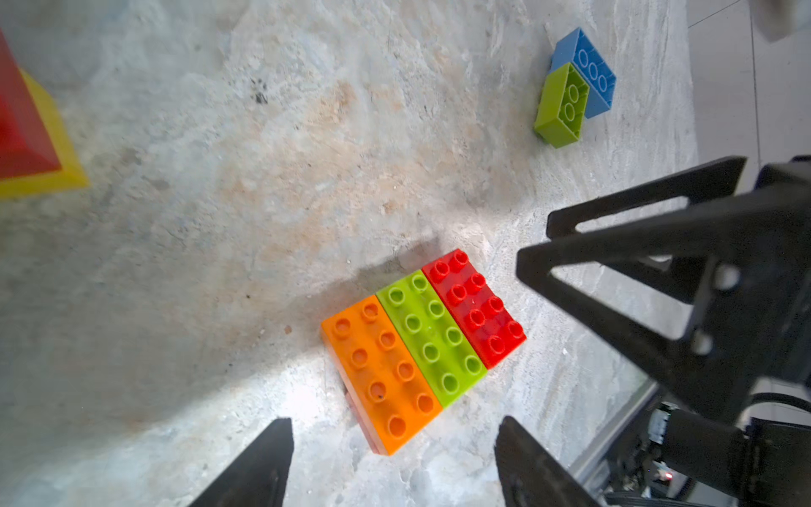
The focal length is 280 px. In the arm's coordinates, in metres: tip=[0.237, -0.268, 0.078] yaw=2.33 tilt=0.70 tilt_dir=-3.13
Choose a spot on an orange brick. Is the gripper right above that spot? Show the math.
Orange brick: pixel (398, 405)
Going straight down, the gripper lands at: (354, 388)
Error right in the picture ≈ 0.019 m
Error up in the picture ≈ -0.008 m
Picture right, in the arm's axes = (cos(yaw), sin(yaw)) = (cos(2.33), sin(2.33)) = (-0.688, 0.725)
Picture up, in the arm's axes = (-sin(yaw), cos(yaw)) = (-0.725, -0.688)
Move = error right * picture right + error up * picture up = 0.019 * (-0.688, 0.725) + (-0.008) * (-0.725, -0.688) = (-0.007, 0.019) m
New position = tip + move = (0.237, -0.268) + (-0.007, 0.019) = (0.230, -0.249) m
Length of the move = sqrt((-0.007)^2 + 0.019^2) = 0.02025 m
Lined up (within 0.02 m)? 0.02025 >= 0.02, so no
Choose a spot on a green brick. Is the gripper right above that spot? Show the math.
Green brick: pixel (443, 354)
Going straight down, the gripper lands at: (354, 388)
Error right in the picture ≈ 0.045 m
Error up in the picture ≈ 0.010 m
Picture right, in the arm's axes = (cos(yaw), sin(yaw)) = (cos(2.33), sin(2.33)) = (-0.688, 0.725)
Picture up, in the arm's axes = (-sin(yaw), cos(yaw)) = (-0.725, -0.688)
Move = error right * picture right + error up * picture up = 0.045 * (-0.688, 0.725) + 0.010 * (-0.725, -0.688) = (-0.038, 0.026) m
New position = tip + move = (0.237, -0.268) + (-0.038, 0.026) = (0.199, -0.242) m
Length of the move = sqrt((-0.038)^2 + 0.026^2) = 0.046 m
Lined up (within 0.02 m)? 0.046 >= 0.02, so no
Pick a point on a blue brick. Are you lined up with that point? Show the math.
Blue brick: pixel (575, 50)
Going straight down, the gripper lands at: (354, 388)
Error right in the picture ≈ 0.192 m
Error up in the picture ≈ 0.217 m
Picture right, in the arm's axes = (cos(yaw), sin(yaw)) = (cos(2.33), sin(2.33)) = (-0.688, 0.725)
Picture up, in the arm's axes = (-sin(yaw), cos(yaw)) = (-0.725, -0.688)
Move = error right * picture right + error up * picture up = 0.192 * (-0.688, 0.725) + 0.217 * (-0.725, -0.688) = (-0.289, -0.010) m
New position = tip + move = (0.237, -0.268) + (-0.289, -0.010) = (-0.052, -0.278) m
Length of the move = sqrt((-0.289)^2 + (-0.010)^2) = 0.289 m
Lined up (within 0.02 m)? 0.289 >= 0.02, so no
